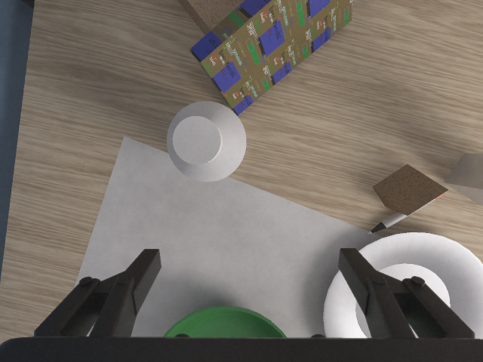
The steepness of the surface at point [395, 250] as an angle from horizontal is 17°.
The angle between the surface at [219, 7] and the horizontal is 0°.
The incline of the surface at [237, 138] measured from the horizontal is 56°.
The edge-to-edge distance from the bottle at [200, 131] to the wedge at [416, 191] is 14.7 cm.
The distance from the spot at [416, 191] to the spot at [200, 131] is 23.1 cm.
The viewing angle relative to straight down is 7°.
